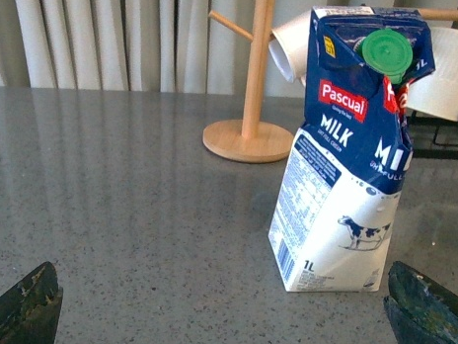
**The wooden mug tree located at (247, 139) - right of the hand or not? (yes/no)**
yes

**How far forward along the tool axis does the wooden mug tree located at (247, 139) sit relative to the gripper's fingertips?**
41.4 cm.

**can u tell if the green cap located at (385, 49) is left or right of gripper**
Right for the green cap located at (385, 49).

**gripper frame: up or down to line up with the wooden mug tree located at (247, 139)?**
Move down.

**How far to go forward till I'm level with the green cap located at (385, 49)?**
About 15.5 cm along the axis.

